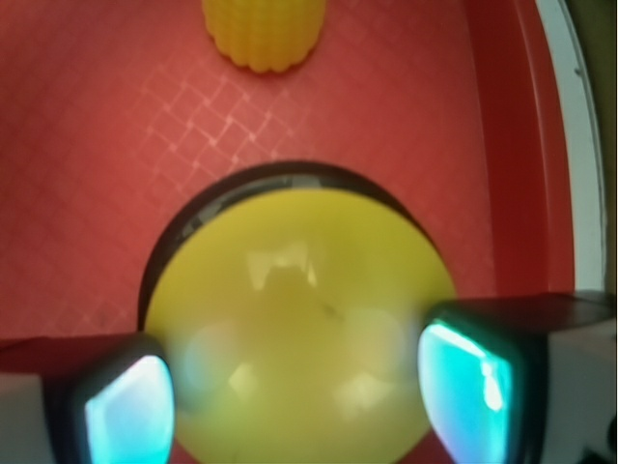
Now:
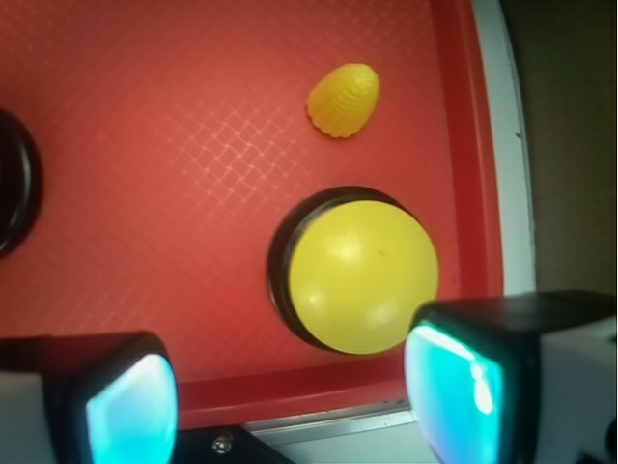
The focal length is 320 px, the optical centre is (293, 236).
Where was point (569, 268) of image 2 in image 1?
out of view
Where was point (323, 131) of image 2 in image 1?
[237, 62]
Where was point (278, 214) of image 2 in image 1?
[164, 218]
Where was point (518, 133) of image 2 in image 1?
[577, 69]
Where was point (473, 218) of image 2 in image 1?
[523, 212]
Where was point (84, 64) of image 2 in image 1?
out of view
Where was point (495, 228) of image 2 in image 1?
[564, 229]
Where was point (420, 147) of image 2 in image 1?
[423, 86]
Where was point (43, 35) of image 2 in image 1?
out of view
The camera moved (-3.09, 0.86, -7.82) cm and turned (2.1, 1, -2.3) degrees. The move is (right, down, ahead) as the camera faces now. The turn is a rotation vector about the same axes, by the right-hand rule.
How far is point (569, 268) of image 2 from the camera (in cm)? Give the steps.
In image 1: out of view, so can't triangulate
Depth ≈ 17.7 cm
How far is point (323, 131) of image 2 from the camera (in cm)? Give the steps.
In image 1: (237, 62)
Lens distortion: small
Corrected for the turn = (237, 62) rotated by (-2.1, -1, 2.3) degrees = (239, 74)
Disparity in x = 239 − 323 = -84 px
Pixels from centre = 239 − 293 = -54 px
Depth = (focal length × move right − pixels from centre × move ahead) ÷ disparity = (320 × (-3.09) − (-54) × (-7.82)) ÷ (-84) = (-988.8 − 422.28) ÷ (-84) = -1411.08 ÷ (-84) = 16.8 cm
